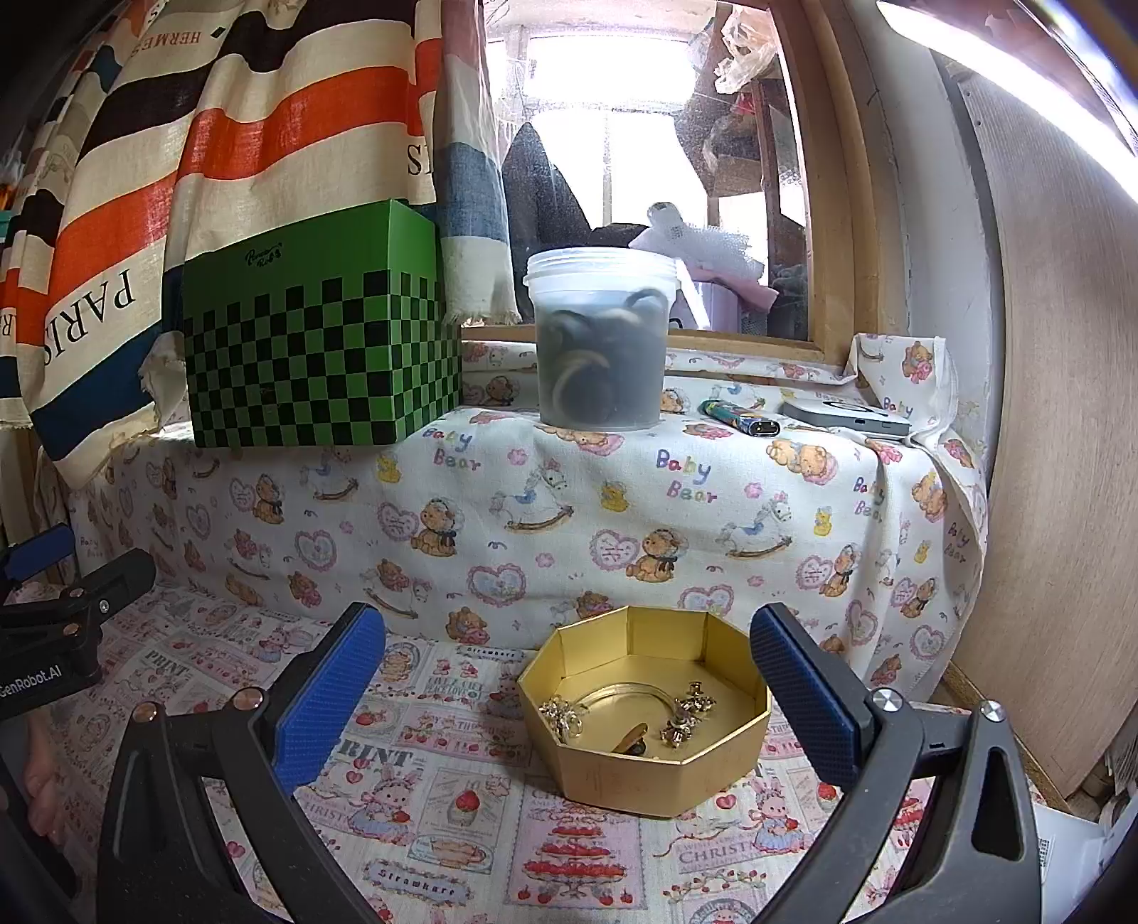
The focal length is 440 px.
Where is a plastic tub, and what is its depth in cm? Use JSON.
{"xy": [602, 303], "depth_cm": 22.5}
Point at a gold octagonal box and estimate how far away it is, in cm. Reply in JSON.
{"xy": [666, 649], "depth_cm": 25.6}
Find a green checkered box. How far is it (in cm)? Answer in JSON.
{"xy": [318, 338], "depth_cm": 19.9}
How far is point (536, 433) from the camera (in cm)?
23.8
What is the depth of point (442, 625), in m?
0.28
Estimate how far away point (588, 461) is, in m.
0.23
